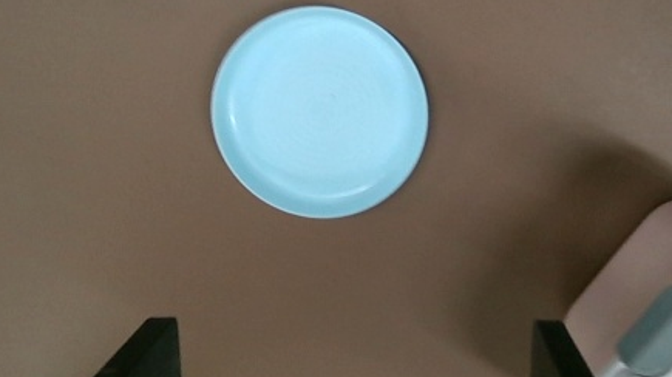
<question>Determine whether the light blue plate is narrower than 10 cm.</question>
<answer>no</answer>
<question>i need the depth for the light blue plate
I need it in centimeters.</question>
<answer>~53.1 cm</answer>
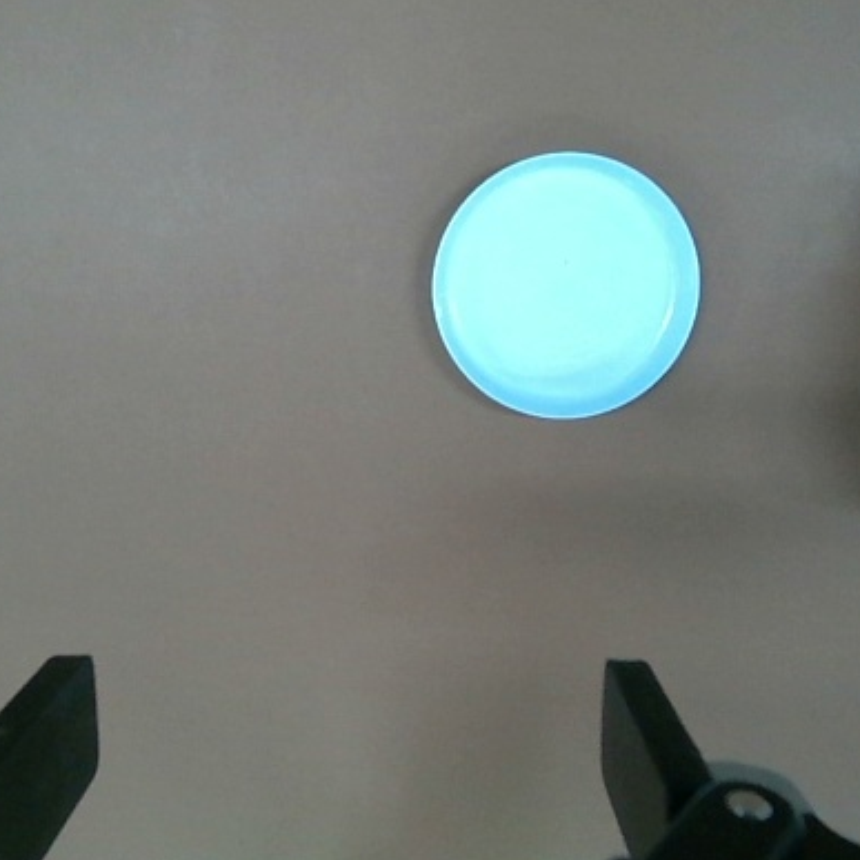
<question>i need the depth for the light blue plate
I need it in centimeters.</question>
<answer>~61.7 cm</answer>
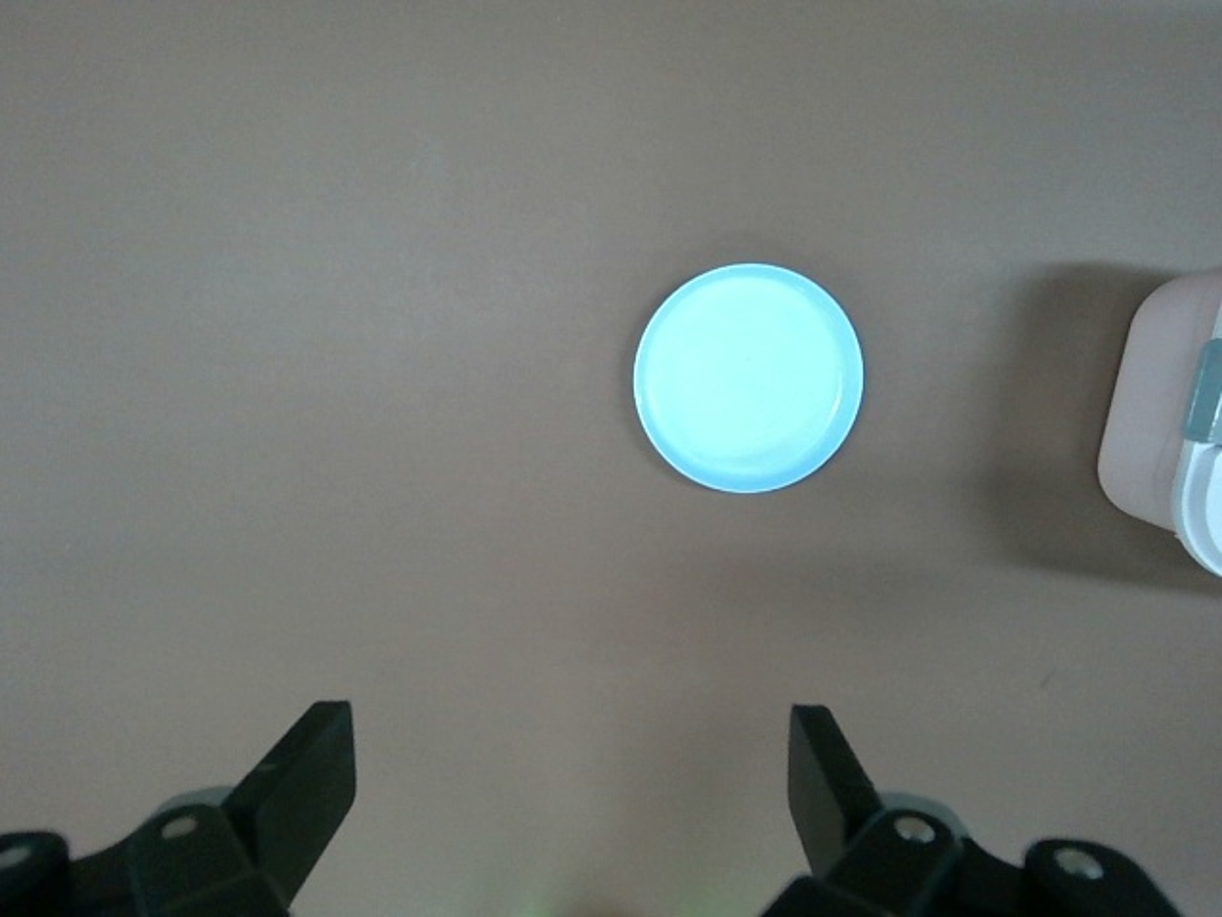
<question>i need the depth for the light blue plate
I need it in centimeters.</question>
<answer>~61.7 cm</answer>
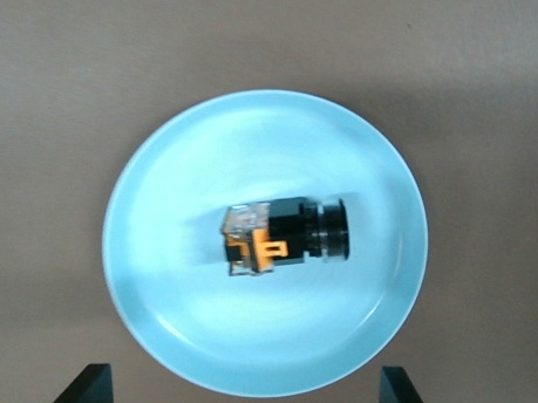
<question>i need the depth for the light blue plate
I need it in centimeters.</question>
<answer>~29.3 cm</answer>
